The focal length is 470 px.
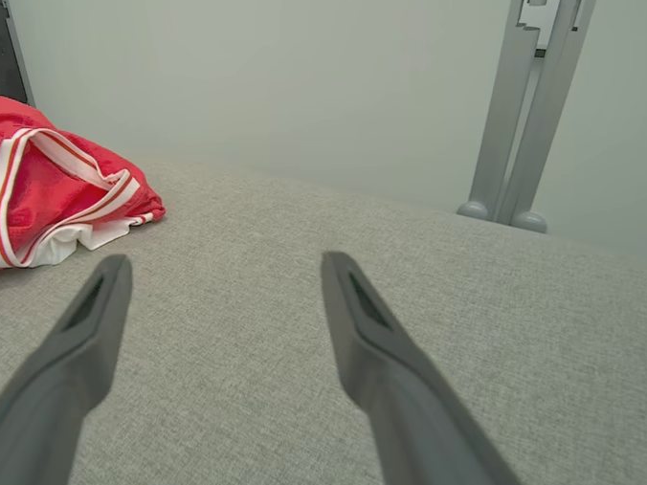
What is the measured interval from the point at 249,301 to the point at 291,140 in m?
0.533

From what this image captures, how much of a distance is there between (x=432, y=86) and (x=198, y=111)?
15.73 inches

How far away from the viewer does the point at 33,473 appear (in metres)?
0.056

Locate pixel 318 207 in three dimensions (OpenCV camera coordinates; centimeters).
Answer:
(-0.5, -3.0, 42.0)

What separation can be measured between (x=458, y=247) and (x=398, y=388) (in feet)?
0.993

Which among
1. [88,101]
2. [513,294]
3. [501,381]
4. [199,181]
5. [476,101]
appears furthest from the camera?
[88,101]

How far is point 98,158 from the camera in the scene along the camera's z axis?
384 millimetres

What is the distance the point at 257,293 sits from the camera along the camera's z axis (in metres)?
0.305

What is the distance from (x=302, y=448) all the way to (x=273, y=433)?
0.015 meters

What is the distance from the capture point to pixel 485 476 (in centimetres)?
6.8

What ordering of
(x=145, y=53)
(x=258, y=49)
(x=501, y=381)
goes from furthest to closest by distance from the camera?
1. (x=145, y=53)
2. (x=258, y=49)
3. (x=501, y=381)

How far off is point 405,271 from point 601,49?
1.368 ft

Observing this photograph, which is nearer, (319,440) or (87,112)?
(319,440)

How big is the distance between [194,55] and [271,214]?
518 mm

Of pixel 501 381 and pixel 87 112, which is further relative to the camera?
pixel 87 112

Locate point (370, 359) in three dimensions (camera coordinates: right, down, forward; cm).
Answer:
(0.8, 2.0, 8.7)

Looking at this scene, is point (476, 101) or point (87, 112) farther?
point (87, 112)

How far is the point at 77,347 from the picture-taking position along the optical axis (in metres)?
0.074

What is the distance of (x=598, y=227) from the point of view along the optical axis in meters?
0.678

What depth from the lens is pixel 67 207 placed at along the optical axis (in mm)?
337

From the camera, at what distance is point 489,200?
71.6cm

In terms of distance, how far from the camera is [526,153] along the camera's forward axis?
0.668 m

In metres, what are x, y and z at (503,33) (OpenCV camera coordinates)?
(0.207, -0.245, 0.609)
